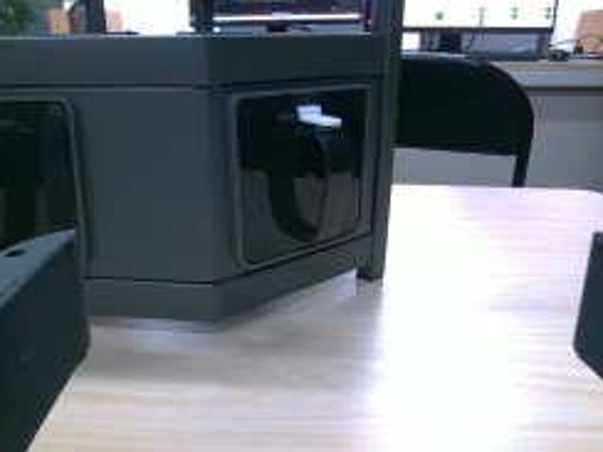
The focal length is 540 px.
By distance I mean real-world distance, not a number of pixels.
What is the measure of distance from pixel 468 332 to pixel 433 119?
2.610 ft

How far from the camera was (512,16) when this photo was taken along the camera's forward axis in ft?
5.75

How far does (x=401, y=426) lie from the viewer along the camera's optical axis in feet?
0.69

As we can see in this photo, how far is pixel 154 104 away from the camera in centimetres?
24.6

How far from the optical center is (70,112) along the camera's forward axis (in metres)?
0.25

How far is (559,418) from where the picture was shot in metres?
0.22

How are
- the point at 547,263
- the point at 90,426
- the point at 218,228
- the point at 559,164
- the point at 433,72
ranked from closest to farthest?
the point at 90,426
the point at 218,228
the point at 547,263
the point at 433,72
the point at 559,164

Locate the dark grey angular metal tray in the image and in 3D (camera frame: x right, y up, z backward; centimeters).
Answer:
(129,169), at (-8.3, 2.7, -25.6)

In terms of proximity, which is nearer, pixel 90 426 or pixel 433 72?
pixel 90 426

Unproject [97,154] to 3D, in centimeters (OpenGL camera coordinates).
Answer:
(-9.9, 3.5, -25.6)

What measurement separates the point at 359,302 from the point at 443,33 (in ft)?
5.60

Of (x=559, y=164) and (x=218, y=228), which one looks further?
(x=559, y=164)

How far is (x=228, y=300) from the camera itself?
0.912 feet

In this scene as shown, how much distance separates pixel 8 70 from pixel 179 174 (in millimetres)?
94

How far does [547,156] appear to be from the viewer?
162.5 cm

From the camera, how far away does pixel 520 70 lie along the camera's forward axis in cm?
156.7

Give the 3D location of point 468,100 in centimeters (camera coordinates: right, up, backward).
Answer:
(30.2, 22.9, -98.2)

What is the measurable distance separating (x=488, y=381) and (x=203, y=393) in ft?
0.41
